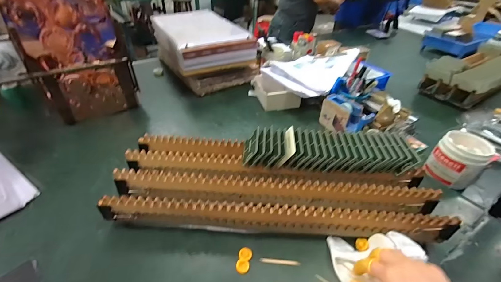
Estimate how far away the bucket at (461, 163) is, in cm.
55.9
